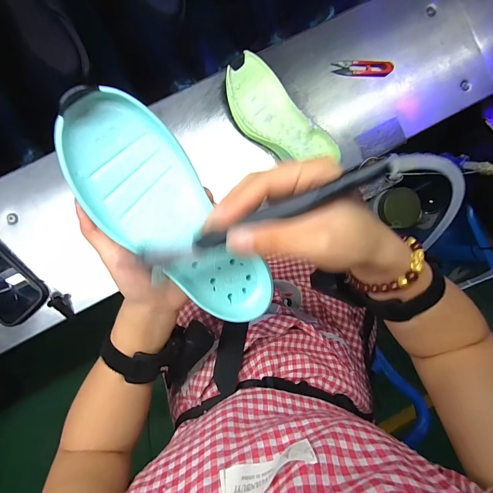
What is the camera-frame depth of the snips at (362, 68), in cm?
48.3
